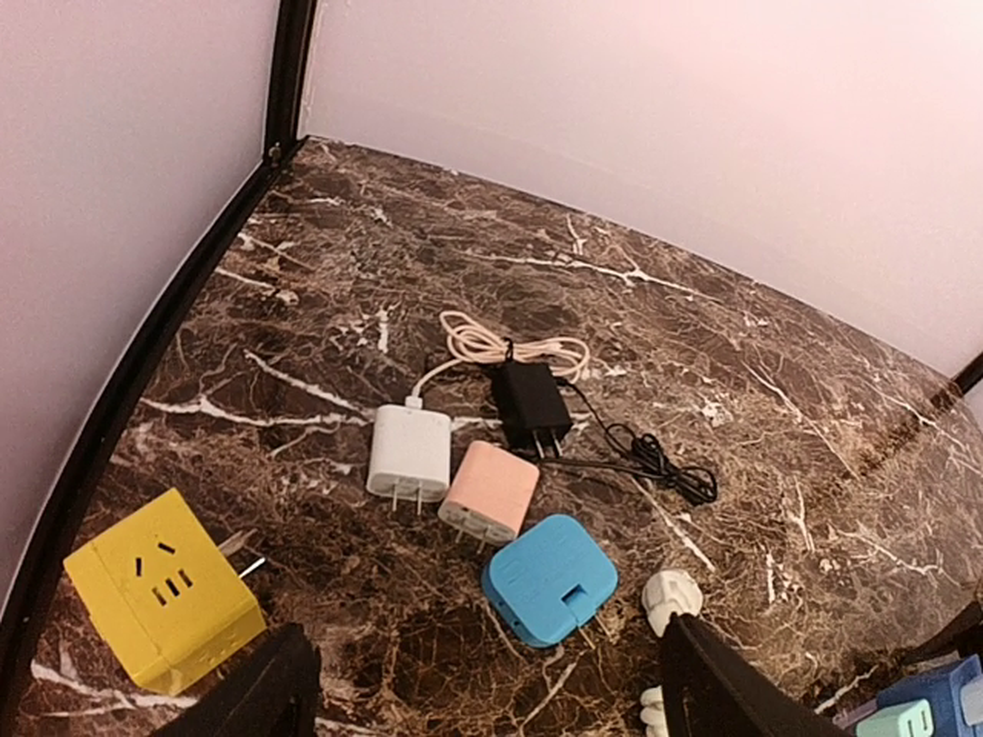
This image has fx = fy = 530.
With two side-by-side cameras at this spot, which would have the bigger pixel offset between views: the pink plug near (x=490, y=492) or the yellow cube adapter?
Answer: the yellow cube adapter
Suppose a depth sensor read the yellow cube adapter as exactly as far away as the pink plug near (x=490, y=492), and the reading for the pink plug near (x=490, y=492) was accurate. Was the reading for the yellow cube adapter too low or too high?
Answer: too high
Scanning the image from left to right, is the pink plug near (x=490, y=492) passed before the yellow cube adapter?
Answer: no
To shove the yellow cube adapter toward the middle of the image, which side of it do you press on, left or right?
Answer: left
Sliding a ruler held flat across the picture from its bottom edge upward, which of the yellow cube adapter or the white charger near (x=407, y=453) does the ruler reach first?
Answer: the yellow cube adapter
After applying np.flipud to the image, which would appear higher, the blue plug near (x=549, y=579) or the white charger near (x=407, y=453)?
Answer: the blue plug
